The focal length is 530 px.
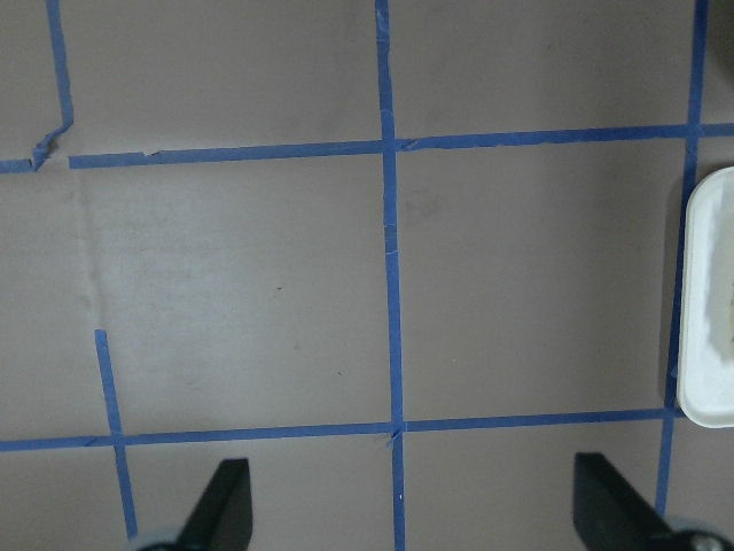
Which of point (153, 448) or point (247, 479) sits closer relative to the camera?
point (247, 479)

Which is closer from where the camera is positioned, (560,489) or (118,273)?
(118,273)

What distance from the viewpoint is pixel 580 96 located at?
16.11 inches

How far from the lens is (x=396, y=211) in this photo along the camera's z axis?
42.7 centimetres

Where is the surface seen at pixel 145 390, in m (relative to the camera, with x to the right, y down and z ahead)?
(-0.193, 0.099, 0.459)

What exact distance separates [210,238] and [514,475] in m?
0.34

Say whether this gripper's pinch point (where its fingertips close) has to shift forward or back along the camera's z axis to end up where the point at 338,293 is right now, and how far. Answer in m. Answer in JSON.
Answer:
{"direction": "forward", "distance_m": 0.281}

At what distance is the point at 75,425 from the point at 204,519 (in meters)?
0.42

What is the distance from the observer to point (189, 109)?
40.9 cm

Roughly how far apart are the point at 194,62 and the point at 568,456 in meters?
0.45

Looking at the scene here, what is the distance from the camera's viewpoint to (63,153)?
1.362 ft

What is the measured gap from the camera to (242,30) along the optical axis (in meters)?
0.40

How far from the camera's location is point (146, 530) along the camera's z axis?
48.9cm

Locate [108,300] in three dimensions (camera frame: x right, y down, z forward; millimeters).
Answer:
(-216, 20, 440)

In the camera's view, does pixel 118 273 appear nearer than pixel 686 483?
Yes

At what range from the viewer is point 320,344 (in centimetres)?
45.1

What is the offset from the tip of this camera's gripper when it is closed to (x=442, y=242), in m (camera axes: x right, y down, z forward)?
(0.047, -0.084, 0.273)

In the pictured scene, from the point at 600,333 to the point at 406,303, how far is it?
166 millimetres

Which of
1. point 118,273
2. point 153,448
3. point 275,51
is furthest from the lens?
point 153,448

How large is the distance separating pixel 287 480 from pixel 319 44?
36.7 cm

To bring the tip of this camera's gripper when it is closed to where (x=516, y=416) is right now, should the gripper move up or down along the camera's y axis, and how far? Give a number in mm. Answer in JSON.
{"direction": "down", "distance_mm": 65}

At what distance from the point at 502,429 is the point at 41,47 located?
0.48m

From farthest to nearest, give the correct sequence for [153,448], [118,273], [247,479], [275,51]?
1. [153,448]
2. [118,273]
3. [275,51]
4. [247,479]

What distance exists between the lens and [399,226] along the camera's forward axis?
43.0 centimetres

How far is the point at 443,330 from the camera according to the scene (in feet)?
1.47

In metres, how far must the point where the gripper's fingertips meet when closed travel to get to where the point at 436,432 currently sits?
0.32

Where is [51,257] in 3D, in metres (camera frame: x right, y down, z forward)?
(-0.259, -0.014, 0.432)
